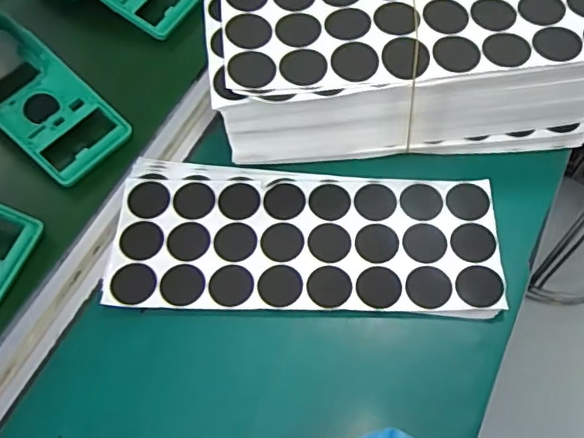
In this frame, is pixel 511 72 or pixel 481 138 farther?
pixel 481 138

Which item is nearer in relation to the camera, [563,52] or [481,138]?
[563,52]

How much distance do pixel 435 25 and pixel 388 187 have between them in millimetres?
129

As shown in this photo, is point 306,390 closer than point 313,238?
Yes

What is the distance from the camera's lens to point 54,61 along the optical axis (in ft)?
1.715

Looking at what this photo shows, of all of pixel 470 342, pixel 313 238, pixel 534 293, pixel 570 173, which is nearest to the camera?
pixel 470 342

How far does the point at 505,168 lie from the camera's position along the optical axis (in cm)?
46.8

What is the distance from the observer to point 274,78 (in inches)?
15.87

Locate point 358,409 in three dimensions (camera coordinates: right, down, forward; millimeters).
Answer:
(49, 138, 392)

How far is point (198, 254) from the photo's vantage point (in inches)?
17.36

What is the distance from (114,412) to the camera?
39.0 cm

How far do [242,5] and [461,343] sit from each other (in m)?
0.302

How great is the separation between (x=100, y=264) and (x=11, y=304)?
7.4 cm

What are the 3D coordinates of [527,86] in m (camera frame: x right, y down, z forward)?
(0.180, -0.100, 0.424)

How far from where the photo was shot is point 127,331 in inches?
16.26

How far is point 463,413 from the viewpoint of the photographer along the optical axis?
375mm

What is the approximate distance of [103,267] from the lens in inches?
17.22

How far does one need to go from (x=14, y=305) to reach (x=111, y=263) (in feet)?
0.271

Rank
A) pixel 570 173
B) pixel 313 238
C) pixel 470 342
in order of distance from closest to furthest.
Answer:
pixel 470 342, pixel 313 238, pixel 570 173

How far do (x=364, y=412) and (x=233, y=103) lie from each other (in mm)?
241

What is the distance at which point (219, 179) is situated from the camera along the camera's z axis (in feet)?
1.560

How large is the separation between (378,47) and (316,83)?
0.176ft

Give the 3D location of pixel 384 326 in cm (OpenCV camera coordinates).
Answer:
(6.8, 8.0, 40.4)
